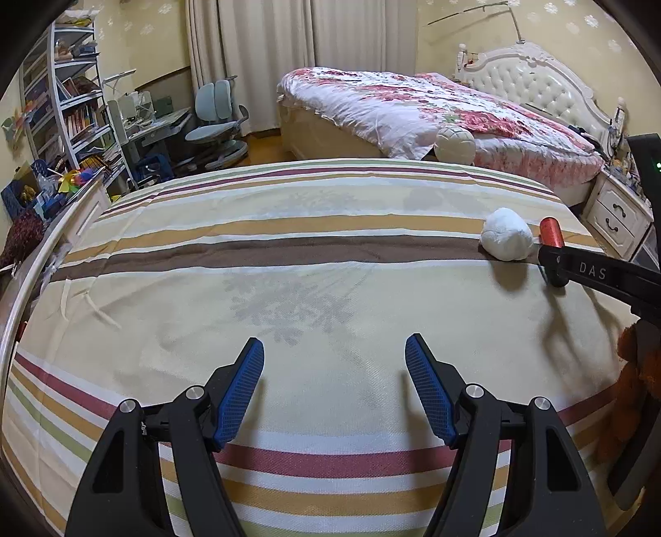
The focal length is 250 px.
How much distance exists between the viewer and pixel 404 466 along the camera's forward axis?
3.46 inches

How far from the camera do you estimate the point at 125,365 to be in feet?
0.394

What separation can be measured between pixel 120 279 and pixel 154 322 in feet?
0.271

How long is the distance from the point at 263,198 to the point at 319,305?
0.147 meters

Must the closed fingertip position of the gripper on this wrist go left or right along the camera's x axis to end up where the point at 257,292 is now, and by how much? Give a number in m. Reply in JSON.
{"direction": "left", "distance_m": 0.050}

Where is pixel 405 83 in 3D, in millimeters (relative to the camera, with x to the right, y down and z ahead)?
(469, -1270, 1244)

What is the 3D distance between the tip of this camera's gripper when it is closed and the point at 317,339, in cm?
1.0

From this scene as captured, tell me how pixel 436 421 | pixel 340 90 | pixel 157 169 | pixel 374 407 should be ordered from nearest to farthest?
pixel 436 421
pixel 374 407
pixel 340 90
pixel 157 169

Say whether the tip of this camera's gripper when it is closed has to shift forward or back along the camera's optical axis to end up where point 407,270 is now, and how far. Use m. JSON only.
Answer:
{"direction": "forward", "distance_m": 0.037}

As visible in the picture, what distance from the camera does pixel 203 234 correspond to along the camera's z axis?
0.208 meters

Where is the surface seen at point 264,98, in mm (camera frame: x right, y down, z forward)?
(-696, -1792, 1999)

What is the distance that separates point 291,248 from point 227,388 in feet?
0.411

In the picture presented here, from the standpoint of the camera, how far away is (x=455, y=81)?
5.912 ft

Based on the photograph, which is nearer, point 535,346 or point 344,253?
point 535,346

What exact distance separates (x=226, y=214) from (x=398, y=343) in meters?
0.196

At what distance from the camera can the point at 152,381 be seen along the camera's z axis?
4.54 inches

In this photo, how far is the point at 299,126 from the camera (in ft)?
4.739

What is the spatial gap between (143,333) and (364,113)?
710 mm

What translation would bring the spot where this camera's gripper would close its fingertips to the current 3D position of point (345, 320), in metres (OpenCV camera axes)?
(0.007, -0.010, 0.013)

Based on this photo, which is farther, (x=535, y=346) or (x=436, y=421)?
(x=535, y=346)

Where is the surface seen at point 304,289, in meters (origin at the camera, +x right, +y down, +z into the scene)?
(-0.019, 0.007, 0.161)

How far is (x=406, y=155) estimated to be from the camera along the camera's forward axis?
487 mm

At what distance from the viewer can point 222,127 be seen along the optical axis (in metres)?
1.639

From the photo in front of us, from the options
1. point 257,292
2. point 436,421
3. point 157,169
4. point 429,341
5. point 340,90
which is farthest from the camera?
point 157,169

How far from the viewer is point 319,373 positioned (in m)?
0.123

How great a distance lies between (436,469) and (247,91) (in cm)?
276.5

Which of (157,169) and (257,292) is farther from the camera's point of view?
(157,169)
